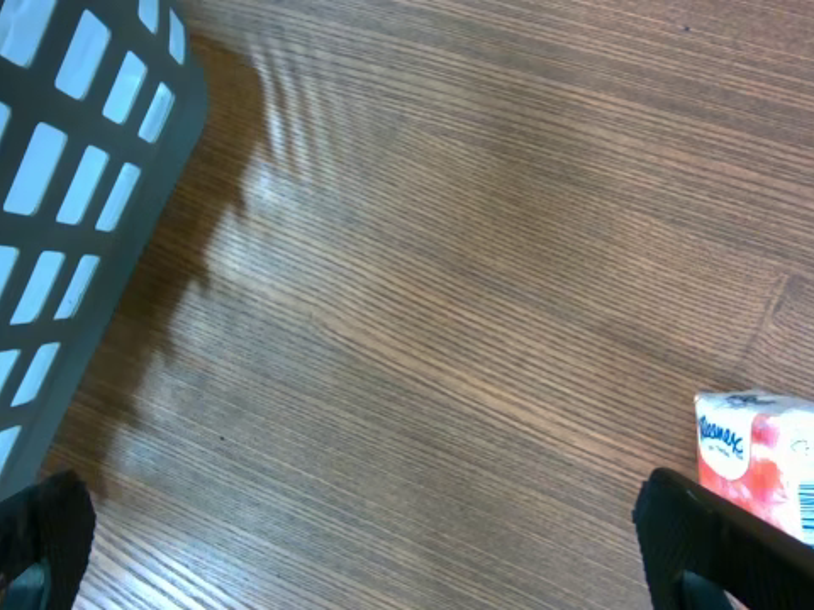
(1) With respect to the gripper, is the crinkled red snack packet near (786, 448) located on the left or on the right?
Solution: right
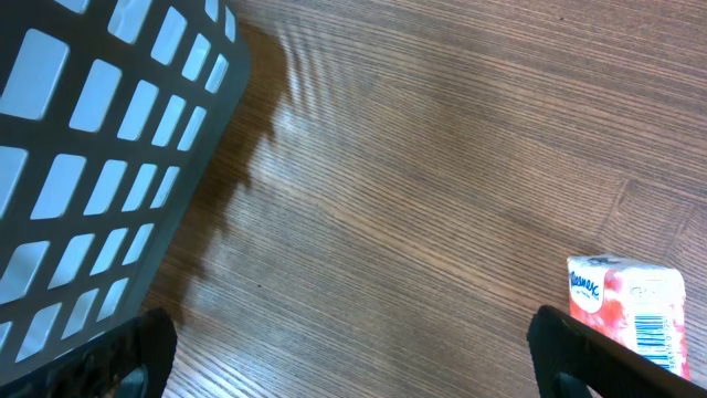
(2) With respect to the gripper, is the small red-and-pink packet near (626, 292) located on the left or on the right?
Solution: right
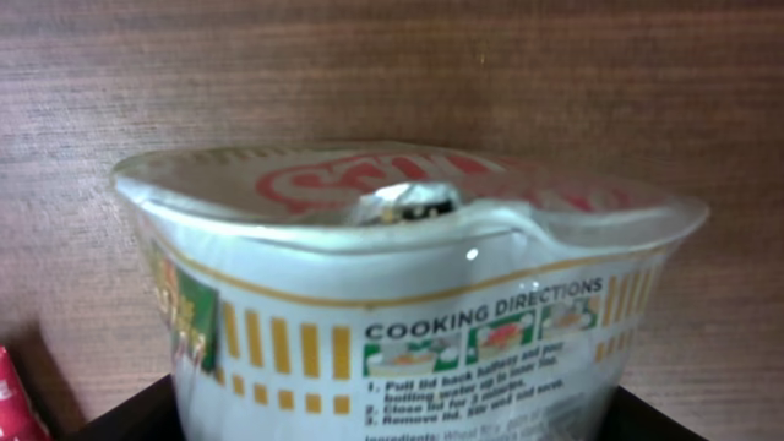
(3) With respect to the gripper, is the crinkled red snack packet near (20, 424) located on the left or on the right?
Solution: left
